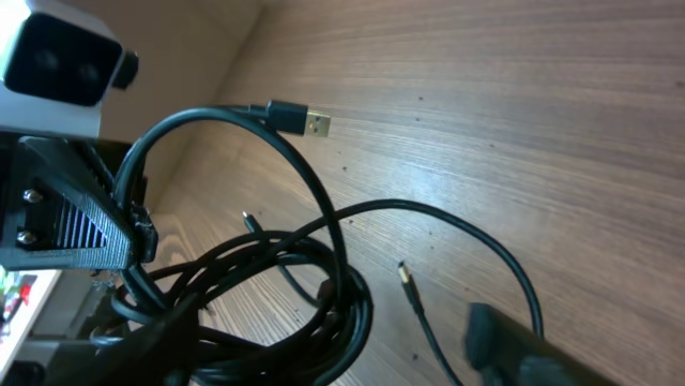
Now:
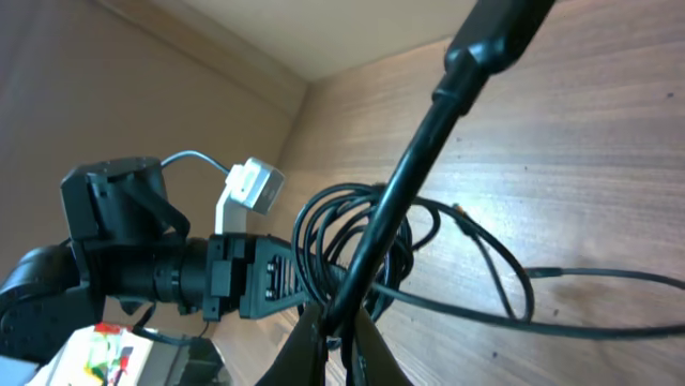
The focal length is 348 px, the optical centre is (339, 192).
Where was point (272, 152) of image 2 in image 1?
[213, 81]
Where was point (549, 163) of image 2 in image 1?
[521, 143]
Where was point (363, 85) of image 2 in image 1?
[324, 15]
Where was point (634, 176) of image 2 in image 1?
[618, 175]
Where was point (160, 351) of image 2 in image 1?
[73, 280]
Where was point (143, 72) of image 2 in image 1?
out of view
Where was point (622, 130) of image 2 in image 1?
[615, 116]
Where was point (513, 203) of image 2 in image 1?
[470, 183]
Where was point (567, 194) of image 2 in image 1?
[535, 184]
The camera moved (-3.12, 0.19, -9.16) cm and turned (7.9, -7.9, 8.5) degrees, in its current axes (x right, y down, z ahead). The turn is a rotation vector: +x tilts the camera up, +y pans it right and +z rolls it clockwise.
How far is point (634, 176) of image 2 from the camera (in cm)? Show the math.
Match in image 1: (618, 175)
Lens distortion: small
With the camera's turn undone = (618, 175) rotated by (-7.9, 7.9, -8.5) degrees = (702, 174)
Shift in x = 702 − 634 = 68 px
Pixels from centre = 702 − 339 = 363 px
Depth = (focal length × move right − pixels from centre × move ahead) ÷ shift = (348 × (-3.12) − 363 × (-9.16)) ÷ 68 = (-1085.76 − (-3325.08)) ÷ 68 = 2239.32 ÷ 68 = 32.9 cm
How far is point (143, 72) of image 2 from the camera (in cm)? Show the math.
Match in image 1: out of view, so can't triangulate
Estimated depth ≈ 83.6 cm
